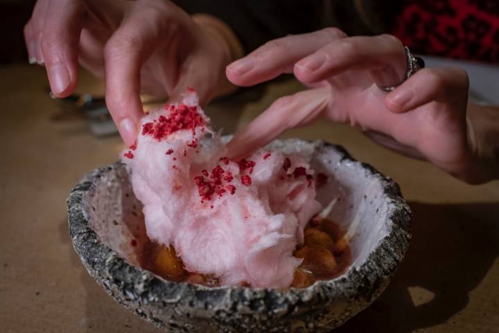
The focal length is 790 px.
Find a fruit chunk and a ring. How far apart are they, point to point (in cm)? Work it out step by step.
Fruit chunk: at (317, 260), depth ≈ 36.3 cm
Ring: at (410, 69), depth ≈ 37.6 cm
Offset across the image ≈ 10.0 cm
Depth offset = 37.6 − 36.3 = 1.3 cm
Straight-line distance = √(offset across the image² + depth offset²) = √(10.0² + 1.3²) = 10.1 cm
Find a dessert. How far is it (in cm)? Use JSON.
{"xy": [226, 206], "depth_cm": 34.7}
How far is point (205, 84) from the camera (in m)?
0.451
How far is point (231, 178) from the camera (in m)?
0.354
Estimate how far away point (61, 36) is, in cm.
38.7
